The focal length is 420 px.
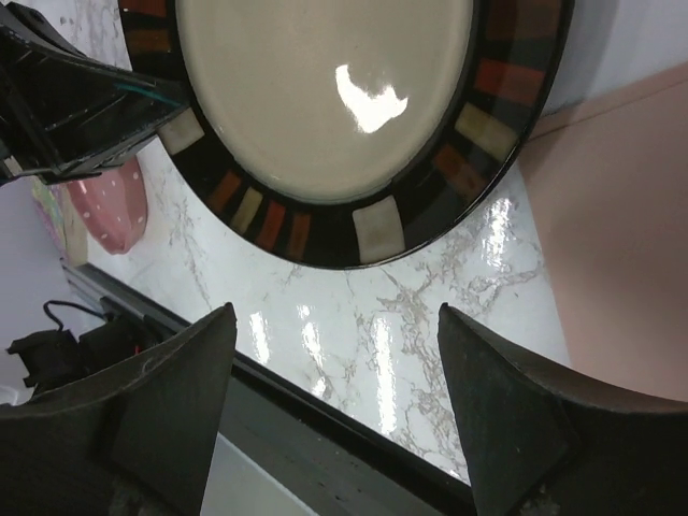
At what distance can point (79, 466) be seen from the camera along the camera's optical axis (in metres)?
0.061

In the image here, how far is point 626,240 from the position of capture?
0.473 ft

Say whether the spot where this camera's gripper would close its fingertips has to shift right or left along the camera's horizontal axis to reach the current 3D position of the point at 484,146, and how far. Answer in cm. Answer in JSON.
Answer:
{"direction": "right", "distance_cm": 5.5}

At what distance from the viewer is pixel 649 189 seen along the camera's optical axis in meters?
0.136

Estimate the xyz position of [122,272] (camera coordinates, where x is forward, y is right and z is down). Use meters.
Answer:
(0.565, -0.298, 0.018)

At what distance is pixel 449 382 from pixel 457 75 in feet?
0.374

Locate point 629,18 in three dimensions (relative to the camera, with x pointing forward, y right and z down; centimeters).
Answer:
(12.8, 8.9, -7.4)

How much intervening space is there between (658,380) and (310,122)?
0.605 feet

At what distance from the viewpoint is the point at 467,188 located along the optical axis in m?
0.166

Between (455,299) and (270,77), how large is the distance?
150mm

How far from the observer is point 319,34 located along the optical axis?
196 mm

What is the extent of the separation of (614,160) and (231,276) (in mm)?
292

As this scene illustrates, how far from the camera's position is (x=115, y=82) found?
8.57 inches

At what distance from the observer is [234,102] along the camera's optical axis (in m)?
0.236

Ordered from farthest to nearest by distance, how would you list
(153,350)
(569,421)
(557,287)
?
(557,287) → (153,350) → (569,421)

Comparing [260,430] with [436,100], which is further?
[260,430]

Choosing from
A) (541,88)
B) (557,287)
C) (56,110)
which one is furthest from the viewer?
(56,110)

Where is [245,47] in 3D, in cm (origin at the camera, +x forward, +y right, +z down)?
(21.8, -5.0, -11.1)

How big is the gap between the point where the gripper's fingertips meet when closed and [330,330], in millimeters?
147

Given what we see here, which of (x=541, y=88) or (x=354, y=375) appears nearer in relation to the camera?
(x=541, y=88)

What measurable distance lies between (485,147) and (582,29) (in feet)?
0.154

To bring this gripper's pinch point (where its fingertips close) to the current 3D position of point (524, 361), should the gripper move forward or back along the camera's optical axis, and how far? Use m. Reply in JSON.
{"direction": "back", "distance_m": 0.055}

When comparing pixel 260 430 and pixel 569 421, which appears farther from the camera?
pixel 260 430

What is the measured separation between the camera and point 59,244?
0.642m

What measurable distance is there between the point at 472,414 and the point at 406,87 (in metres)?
0.133

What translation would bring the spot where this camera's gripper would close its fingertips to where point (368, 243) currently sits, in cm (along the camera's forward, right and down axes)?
(5.3, 1.4, -2.8)

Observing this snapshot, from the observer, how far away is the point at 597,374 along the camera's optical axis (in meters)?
0.161
